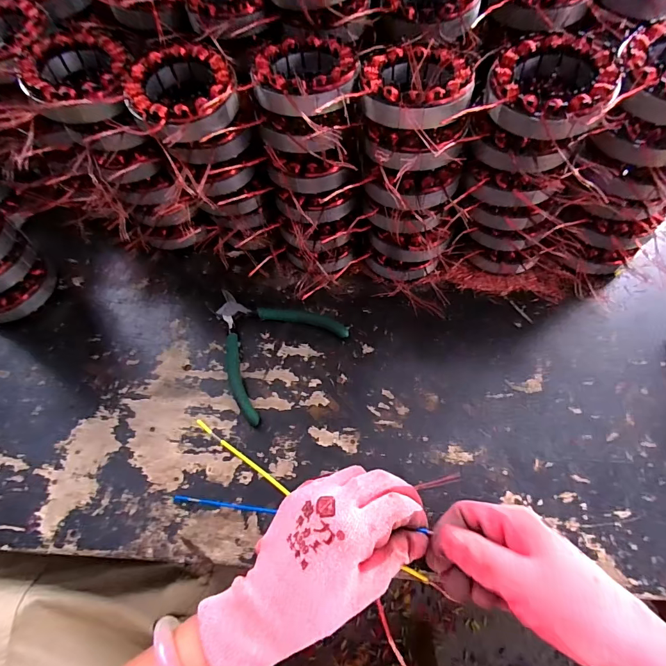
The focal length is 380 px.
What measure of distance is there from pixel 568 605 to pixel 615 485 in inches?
6.14

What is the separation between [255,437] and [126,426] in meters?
0.125

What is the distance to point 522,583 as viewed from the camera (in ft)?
0.706

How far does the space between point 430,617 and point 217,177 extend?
83.4cm

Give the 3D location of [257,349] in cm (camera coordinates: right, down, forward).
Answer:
(-7.8, 1.7, 39.3)

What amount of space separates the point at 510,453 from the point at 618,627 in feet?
0.473

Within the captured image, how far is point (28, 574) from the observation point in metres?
0.342

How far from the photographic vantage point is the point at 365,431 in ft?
1.142

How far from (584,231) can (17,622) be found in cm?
59.8

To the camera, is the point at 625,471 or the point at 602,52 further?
the point at 625,471

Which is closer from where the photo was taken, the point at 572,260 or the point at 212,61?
the point at 212,61

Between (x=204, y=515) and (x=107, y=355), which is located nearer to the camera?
(x=204, y=515)

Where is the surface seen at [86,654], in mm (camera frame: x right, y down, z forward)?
(-198, 257, 305)

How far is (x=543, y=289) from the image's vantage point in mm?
407

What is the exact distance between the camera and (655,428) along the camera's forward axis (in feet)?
1.101

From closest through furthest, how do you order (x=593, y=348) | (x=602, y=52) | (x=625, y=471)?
(x=602, y=52)
(x=625, y=471)
(x=593, y=348)

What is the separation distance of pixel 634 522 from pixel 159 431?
410mm

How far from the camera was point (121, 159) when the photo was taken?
353mm

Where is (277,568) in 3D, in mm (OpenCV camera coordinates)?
(-34, 146, 235)

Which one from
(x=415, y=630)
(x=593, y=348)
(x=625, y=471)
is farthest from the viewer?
(x=415, y=630)

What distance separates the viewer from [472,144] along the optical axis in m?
0.319

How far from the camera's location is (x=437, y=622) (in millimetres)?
722

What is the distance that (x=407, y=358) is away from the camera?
0.381 meters
